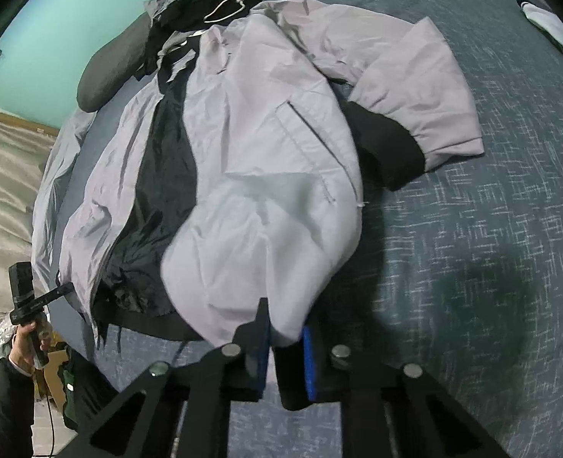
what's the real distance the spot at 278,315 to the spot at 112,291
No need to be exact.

0.31 metres

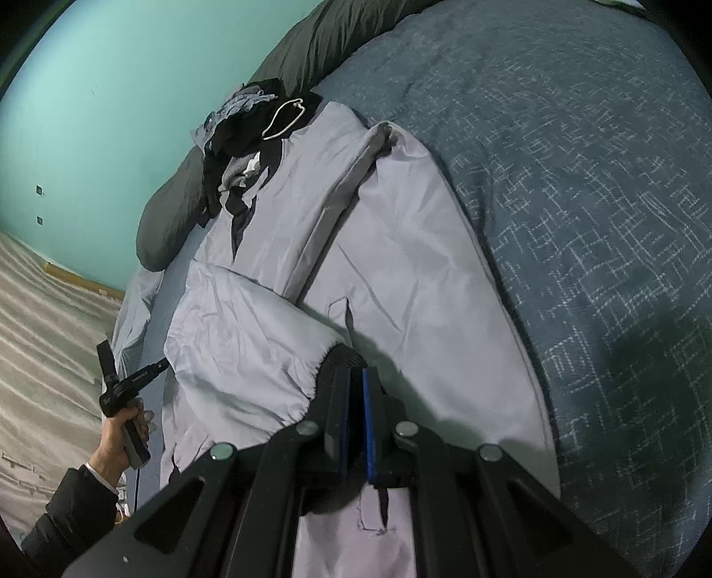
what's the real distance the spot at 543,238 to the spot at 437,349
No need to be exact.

0.08 metres

